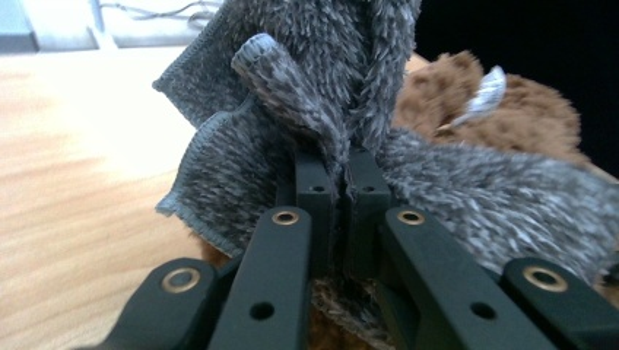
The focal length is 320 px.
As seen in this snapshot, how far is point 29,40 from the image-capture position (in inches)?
51.67

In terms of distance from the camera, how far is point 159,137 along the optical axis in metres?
0.268

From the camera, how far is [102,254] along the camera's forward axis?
18.7 centimetres

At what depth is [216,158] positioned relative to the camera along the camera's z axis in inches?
4.35

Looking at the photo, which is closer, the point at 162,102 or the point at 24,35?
the point at 162,102

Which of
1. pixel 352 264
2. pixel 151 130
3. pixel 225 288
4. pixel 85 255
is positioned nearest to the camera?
pixel 225 288

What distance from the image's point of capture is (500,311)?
0.163 ft

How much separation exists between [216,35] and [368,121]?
0.073 meters

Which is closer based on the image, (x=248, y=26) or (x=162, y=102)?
(x=248, y=26)

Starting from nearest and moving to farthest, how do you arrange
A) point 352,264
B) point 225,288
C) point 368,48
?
point 225,288
point 352,264
point 368,48

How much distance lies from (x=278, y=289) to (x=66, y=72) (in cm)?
35.6

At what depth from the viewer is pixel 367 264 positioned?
87 millimetres

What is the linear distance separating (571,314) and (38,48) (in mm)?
1825

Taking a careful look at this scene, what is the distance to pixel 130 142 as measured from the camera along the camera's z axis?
25.8 centimetres

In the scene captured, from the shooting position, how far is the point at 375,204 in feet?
0.272

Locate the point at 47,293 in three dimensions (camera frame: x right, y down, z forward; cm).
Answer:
(-13.8, 6.3, 16.6)

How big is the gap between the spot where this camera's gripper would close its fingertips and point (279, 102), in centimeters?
2.5

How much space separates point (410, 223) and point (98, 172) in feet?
0.773

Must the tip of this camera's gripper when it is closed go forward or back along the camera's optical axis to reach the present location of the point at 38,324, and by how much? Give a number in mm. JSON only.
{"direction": "forward", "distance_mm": 48}

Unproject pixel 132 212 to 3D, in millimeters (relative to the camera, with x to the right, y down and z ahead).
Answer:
(-119, 25, 212)

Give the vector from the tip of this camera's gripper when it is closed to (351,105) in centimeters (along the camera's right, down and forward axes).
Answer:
(1.0, -2.0, 0.3)

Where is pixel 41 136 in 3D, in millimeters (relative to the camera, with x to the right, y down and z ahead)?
(-204, -30, 239)

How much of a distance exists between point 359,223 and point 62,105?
300mm

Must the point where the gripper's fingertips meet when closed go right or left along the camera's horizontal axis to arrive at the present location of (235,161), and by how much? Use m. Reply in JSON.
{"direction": "left", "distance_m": 0.030}

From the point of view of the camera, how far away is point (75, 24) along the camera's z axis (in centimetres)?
152.6

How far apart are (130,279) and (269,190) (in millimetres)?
125
